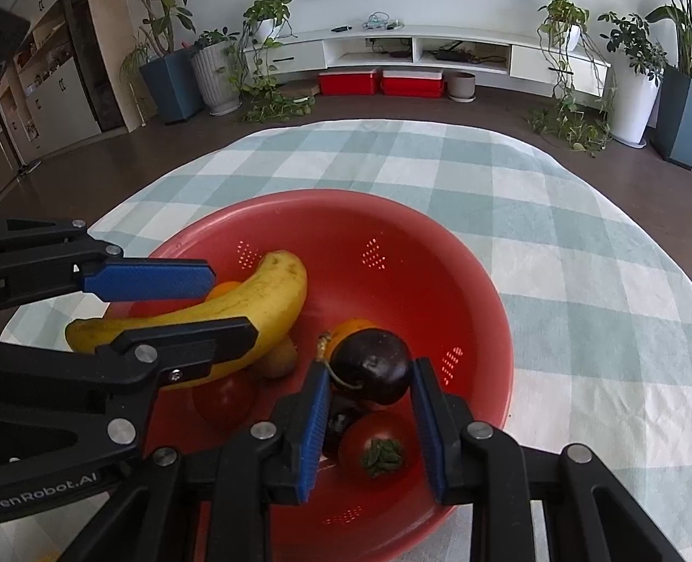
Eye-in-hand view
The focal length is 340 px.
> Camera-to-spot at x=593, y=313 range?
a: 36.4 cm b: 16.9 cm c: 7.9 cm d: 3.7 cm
b
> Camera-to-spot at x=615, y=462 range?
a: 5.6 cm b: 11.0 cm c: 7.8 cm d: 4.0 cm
b
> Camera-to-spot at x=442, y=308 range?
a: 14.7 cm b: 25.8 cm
a
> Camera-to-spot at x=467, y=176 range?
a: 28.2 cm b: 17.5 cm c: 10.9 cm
a
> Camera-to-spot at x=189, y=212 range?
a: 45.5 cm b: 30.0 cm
b
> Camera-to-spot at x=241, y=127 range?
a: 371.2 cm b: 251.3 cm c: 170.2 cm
c
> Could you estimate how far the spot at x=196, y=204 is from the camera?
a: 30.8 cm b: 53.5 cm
a
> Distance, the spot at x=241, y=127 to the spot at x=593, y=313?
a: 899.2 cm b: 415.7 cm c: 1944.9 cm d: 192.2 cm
d
